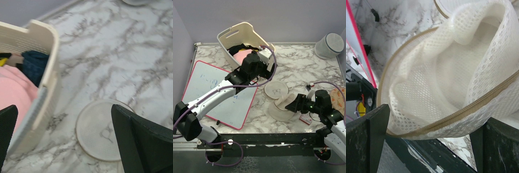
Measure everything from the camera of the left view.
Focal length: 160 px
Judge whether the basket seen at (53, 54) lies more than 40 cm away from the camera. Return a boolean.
False

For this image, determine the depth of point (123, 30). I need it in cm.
It's 54.8 cm away.

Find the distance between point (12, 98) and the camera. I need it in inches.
Roughly 12.2 in.

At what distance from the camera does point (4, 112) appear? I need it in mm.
Estimated at 113 mm.

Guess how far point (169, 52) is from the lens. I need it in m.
0.520 m or so.

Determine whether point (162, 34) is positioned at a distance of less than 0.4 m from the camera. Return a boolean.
False

